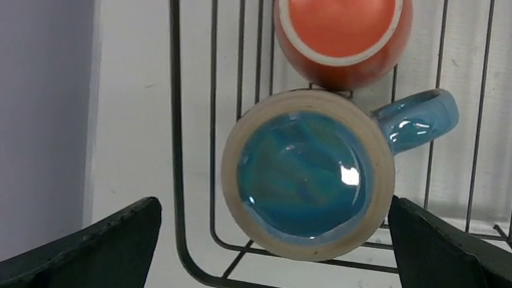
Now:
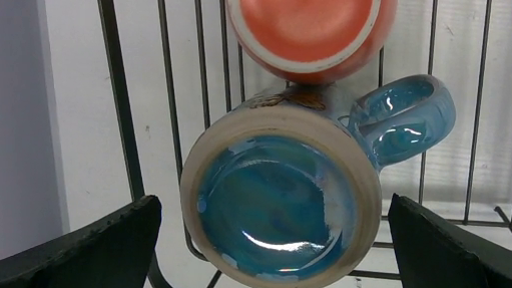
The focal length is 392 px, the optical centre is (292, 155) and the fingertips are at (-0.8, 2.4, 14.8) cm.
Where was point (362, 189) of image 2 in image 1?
[378, 163]
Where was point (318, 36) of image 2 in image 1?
[348, 37]
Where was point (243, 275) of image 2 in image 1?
[272, 238]
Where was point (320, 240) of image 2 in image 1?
[339, 209]
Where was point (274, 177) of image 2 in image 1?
[303, 150]
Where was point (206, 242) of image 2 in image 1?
[241, 207]
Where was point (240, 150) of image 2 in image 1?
[278, 124]
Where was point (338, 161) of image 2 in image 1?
[360, 137]
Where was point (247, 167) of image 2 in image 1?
[282, 140]
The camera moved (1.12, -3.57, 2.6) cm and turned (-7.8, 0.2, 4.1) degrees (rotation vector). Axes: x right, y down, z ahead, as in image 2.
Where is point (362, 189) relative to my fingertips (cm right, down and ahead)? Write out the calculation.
In image 1: (378, 163)
Lens distortion: small
Without the rotation = (378, 163) rotated by (7.8, -0.2, -4.1) degrees = (376, 103)
Shift in y = 103 - 189 = -86 px
Pixels from centre = 103 - 155 = -52 px
Depth = (focal length * move down - pixels from centre * move ahead) / shift = (392 * (-3.57) - (-52) * 2.6) / (-86) = (-1399.44 - (-135.2)) / (-86) = -1264.24 / (-86) = 14.7 cm
Right of the camera = (x - centre x) * depth / focal length = (362 - 292) * 14.7 / 392 = 2.6 cm
Down from the camera = (y - centre y) * depth / focal length = (189 - 155) * 14.7 / 392 = 1.3 cm
Offset = (right, down, depth) - fingertips = (2.6, 1.3, 14.7) - (-0.8, 2.4, 14.8) = (3.4, -1.1, -0.1) cm
Between the fingers? maybe
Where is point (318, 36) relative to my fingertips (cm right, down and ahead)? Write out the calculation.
In image 1: (348, 37)
Lens distortion: small
Without the rotation = (348, 37) rotated by (7.8, -0.2, -4.1) degrees = (339, -28)
Shift in y = -28 - 36 = -64 px
Pixels from centre = -28 - 155 = -183 px
Depth = (focal length * move down - pixels from centre * move ahead) / shift = (392 * (-3.57) - (-183) * 2.6) / (-64) = (-1399.44 - (-475.8)) / (-64) = -923.64 / (-64) = 14.4 cm
Right of the camera = (x - centre x) * depth / focal length = (318 - 292) * 14.4 / 392 = 1.0 cm
Down from the camera = (y - centre y) * depth / focal length = (36 - 155) * 14.4 / 392 = -4.4 cm
Offset = (right, down, depth) - fingertips = (1.0, -4.4, 14.4) - (-0.8, 2.4, 14.8) = (1.8, -6.8, -0.4) cm
Between the fingers? no
